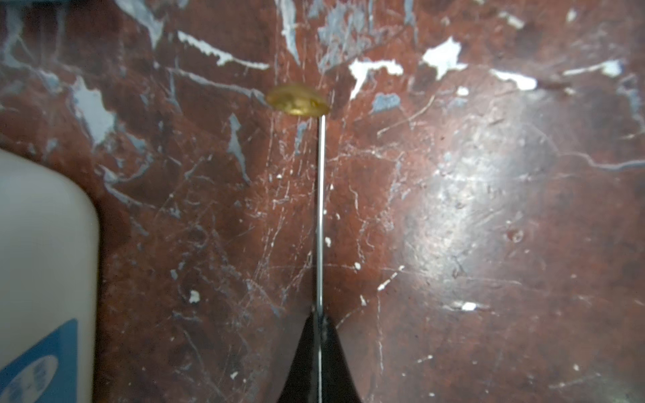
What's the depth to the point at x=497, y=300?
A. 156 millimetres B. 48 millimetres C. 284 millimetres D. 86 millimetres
D

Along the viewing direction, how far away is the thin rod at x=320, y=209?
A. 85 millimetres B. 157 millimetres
A

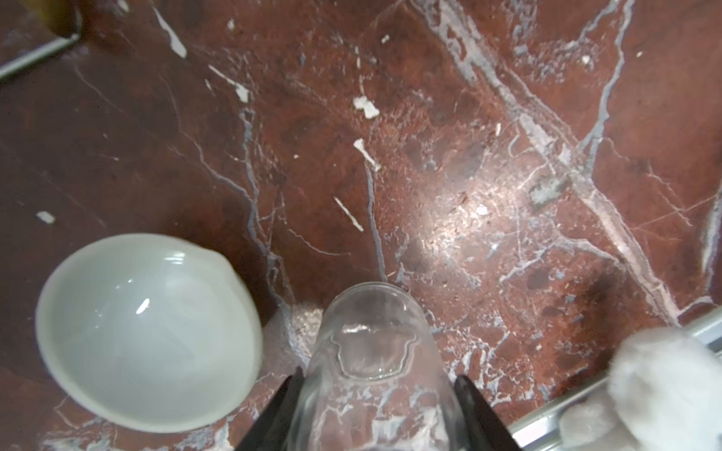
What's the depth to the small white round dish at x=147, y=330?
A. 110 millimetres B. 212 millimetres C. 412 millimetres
A

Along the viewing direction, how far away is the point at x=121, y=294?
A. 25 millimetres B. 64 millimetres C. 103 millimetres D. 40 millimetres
C

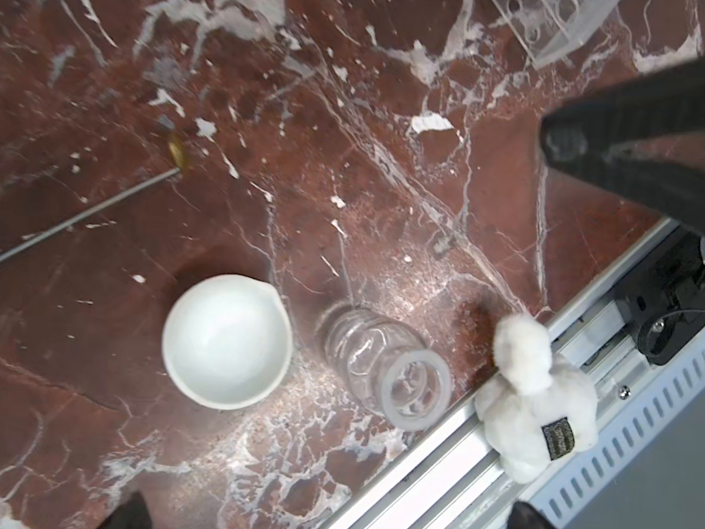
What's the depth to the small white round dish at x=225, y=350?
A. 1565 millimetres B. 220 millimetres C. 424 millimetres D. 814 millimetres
B

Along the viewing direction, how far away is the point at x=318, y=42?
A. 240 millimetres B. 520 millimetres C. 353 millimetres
A

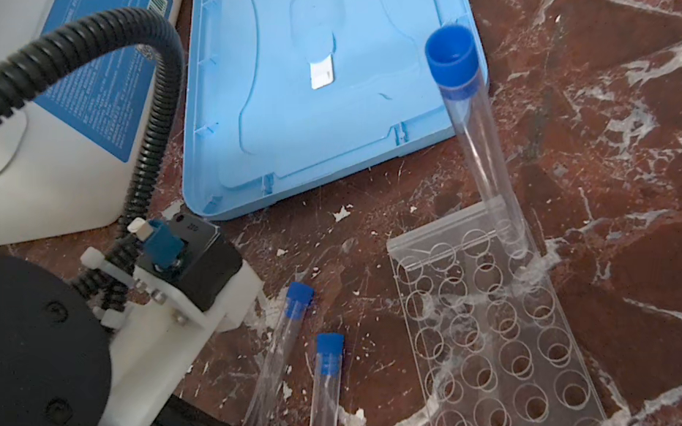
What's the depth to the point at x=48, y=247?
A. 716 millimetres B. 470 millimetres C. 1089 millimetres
B

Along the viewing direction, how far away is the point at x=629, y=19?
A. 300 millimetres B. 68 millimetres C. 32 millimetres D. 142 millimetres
A

